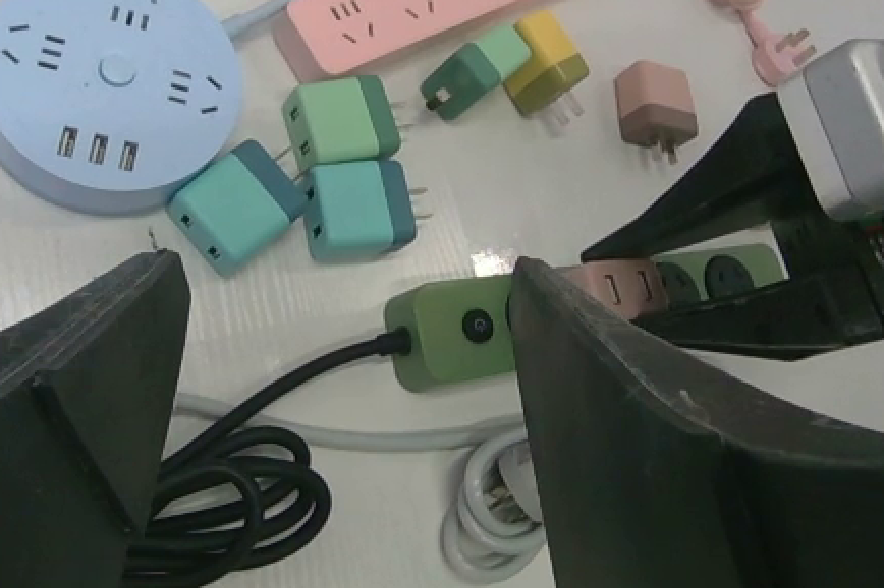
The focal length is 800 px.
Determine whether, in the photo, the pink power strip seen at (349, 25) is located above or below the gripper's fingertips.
Above
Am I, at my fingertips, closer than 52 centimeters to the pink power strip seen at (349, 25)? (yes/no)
Yes
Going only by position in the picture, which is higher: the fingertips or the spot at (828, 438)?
The fingertips
